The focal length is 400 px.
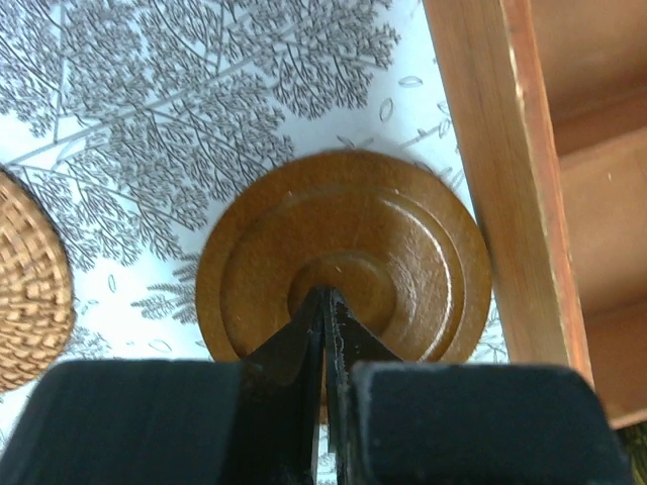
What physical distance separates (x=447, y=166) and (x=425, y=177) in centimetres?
1.3

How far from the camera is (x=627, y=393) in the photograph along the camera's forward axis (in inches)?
4.90

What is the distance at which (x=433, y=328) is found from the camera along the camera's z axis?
150 millimetres

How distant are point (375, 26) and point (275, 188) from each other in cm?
6.3

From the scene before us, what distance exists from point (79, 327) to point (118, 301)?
0.068ft

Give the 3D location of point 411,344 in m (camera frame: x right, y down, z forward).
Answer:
(0.033, 0.037, 0.152)

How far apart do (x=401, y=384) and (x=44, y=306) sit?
161mm

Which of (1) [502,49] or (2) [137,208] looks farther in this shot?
(2) [137,208]

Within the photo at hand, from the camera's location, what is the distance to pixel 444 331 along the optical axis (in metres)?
0.15

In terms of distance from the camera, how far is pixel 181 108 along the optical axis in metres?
0.13

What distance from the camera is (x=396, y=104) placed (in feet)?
0.45

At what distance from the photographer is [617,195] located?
144mm

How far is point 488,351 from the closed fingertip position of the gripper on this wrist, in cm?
7.5

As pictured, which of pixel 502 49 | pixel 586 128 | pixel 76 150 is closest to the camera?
pixel 502 49

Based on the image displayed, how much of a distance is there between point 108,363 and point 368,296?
0.388 feet

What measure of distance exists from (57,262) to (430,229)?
0.14 metres

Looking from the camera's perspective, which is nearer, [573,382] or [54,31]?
[573,382]

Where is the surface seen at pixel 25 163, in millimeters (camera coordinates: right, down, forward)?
(-106, -30, 138)

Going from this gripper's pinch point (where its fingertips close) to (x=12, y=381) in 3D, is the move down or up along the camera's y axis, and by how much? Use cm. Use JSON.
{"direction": "down", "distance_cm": 3.5}

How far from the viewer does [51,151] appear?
0.449ft

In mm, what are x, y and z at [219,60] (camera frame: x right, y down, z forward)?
(-36, -62, 130)

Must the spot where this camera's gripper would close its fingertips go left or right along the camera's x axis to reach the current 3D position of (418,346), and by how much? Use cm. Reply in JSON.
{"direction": "right", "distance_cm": 3.5}

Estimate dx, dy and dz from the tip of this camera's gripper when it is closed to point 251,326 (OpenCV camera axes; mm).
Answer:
(-28, 12, 1)

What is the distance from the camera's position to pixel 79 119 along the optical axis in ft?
0.44

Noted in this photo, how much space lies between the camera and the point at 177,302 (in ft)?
0.51

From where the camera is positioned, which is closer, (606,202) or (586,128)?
(586,128)

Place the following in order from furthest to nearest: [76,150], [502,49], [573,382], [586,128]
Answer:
[76,150] > [586,128] > [502,49] > [573,382]
